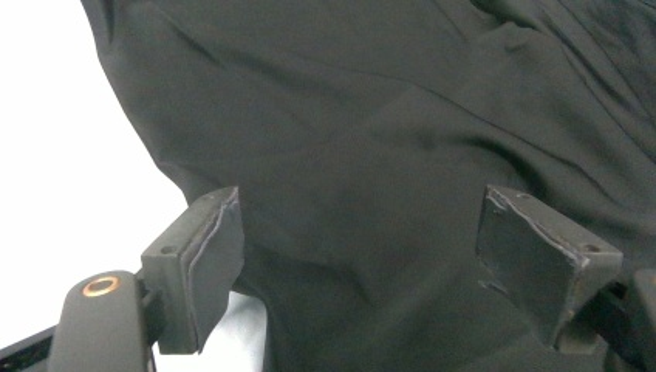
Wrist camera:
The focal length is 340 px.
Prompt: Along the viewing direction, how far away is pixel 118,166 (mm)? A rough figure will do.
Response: 128

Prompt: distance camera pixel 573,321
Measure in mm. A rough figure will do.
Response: 65

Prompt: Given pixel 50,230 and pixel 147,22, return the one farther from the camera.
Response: pixel 147,22

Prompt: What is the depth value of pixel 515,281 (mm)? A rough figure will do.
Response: 78

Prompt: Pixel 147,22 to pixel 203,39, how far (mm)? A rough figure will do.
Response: 26

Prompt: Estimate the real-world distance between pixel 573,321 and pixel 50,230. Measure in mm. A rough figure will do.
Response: 152

